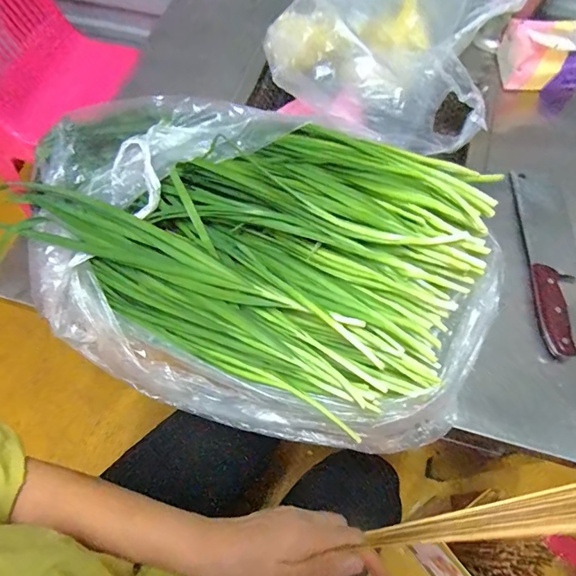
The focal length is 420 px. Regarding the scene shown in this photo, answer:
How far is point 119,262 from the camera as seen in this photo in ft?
1.480

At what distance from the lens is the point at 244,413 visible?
1.432ft

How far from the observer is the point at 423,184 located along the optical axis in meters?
0.462

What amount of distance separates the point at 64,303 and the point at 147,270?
110mm

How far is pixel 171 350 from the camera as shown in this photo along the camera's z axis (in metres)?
0.434

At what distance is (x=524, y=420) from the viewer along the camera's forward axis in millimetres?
492

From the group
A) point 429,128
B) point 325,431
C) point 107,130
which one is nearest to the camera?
point 325,431

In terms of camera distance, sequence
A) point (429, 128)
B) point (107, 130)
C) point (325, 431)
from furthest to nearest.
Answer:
point (429, 128)
point (107, 130)
point (325, 431)

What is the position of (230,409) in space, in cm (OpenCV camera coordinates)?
(-6.2, 13.1, 43.8)

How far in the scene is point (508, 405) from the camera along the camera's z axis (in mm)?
503

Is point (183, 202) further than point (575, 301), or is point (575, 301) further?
point (575, 301)

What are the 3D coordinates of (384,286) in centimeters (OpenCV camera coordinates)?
(9.7, 0.1, 43.5)

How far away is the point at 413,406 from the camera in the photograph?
1.279 feet

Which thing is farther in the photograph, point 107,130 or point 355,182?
point 107,130

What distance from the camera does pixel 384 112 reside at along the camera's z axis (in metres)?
0.627

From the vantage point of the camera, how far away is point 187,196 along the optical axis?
46.6 centimetres

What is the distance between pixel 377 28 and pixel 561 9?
402mm

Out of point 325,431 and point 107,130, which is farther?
point 107,130

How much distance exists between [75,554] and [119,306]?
26.7cm

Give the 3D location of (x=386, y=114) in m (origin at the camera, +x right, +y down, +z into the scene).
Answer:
(0.137, -0.241, 0.628)

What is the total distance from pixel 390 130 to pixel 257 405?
0.451 m

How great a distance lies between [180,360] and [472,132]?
0.515 meters

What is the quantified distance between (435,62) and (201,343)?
0.531 metres
